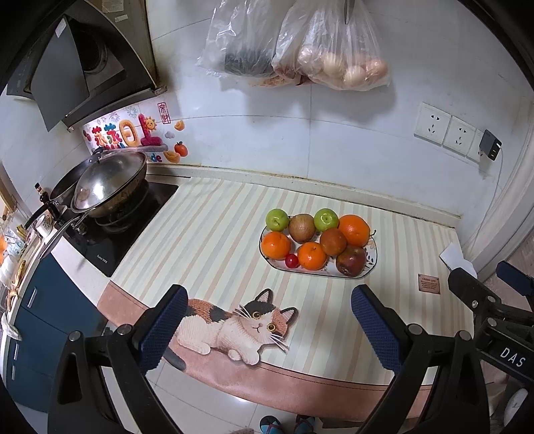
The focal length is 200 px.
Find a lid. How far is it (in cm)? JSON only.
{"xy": [107, 185], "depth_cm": 44.7}
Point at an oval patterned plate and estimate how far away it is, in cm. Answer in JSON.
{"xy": [371, 259], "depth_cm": 42.5}
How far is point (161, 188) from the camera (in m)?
0.685
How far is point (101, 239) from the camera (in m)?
0.534
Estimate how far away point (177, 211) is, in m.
0.599
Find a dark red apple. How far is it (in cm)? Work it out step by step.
Location: (350, 261)
Opposite edges: (344, 275), (358, 246)
Span in pixels = √((358 − 344)² + (275 − 246)²) = 32 px
Actual span ≈ 6.5 cm
Distance from the camera = focal length × actual span ÷ span in pixels = 200 × 6.5 ÷ 32 = 40.6 cm
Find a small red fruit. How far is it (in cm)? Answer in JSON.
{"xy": [292, 260], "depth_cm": 42.5}
